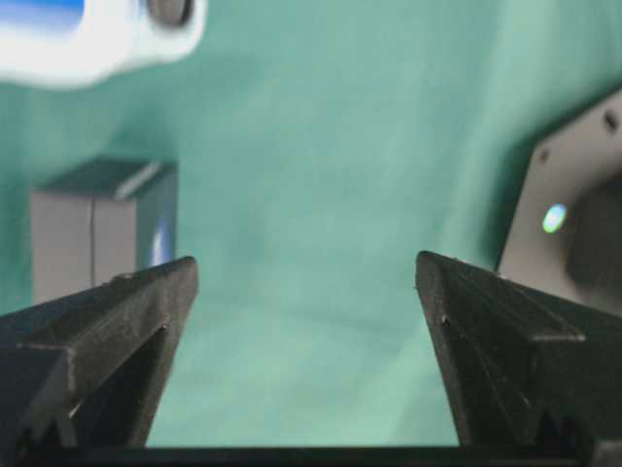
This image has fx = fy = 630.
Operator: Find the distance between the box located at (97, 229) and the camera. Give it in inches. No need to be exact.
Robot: 12 inches
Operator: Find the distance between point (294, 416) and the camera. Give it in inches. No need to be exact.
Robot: 17 inches
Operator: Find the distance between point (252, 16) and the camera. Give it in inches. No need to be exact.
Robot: 14 inches
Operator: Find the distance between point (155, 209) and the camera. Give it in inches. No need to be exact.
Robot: 14 inches
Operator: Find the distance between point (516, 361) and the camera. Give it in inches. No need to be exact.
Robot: 4 inches
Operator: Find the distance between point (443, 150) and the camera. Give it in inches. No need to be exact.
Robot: 15 inches
